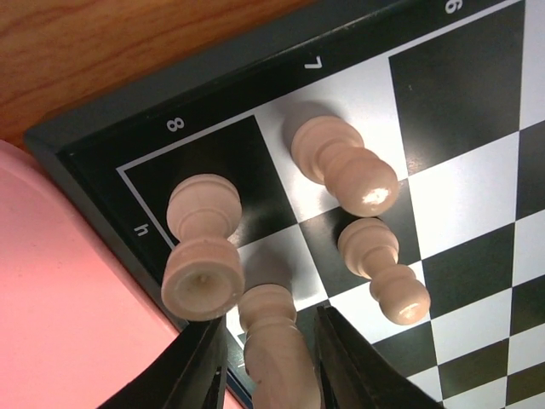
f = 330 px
The board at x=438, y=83 is located 7.6 cm from the end effector's fingertips.
The distance separating the cream-white pawn at x=277, y=357 from the fingertips is 1.6 cm.
